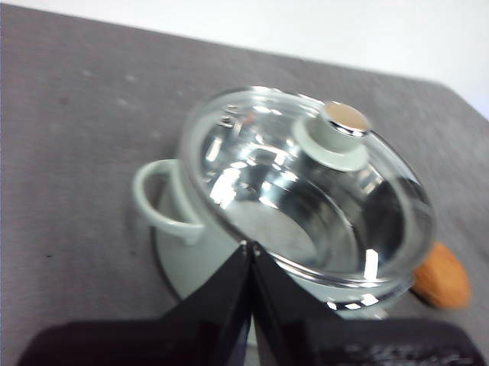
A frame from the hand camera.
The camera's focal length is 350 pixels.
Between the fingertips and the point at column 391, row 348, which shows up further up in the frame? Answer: the fingertips
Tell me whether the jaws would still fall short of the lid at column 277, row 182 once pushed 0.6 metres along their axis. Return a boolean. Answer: false
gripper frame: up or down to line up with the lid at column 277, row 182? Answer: down
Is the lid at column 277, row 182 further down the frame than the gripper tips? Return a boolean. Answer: false
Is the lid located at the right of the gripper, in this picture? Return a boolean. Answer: true
